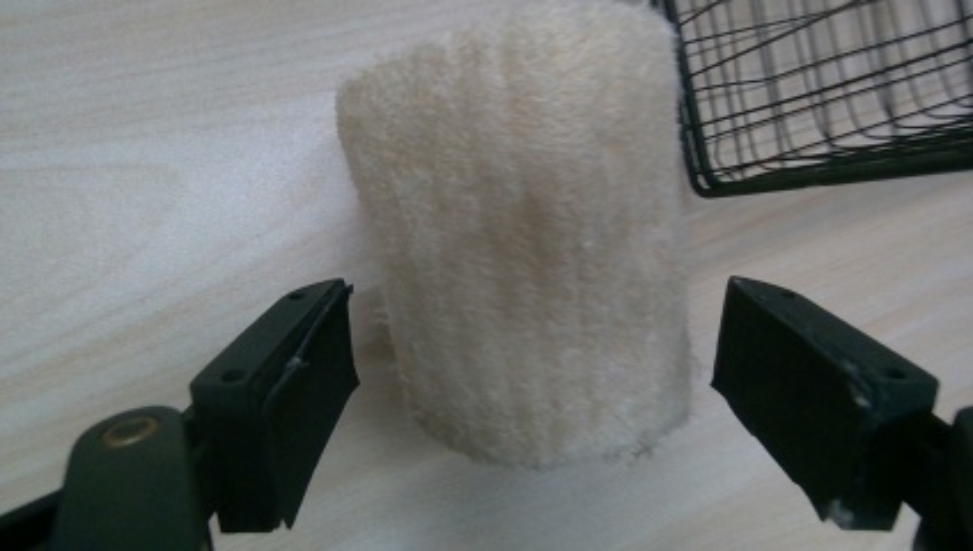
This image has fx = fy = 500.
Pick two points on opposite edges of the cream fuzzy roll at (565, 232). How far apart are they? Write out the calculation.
Physical size ≈ 5.5 cm
Edge pixels: (376, 249), (682, 222)
Apparent size = √((682 − 376)² + (249 − 222)²) = 307 px
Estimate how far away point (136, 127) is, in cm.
11.7
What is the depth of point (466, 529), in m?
0.14
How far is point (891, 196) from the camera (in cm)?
16.8
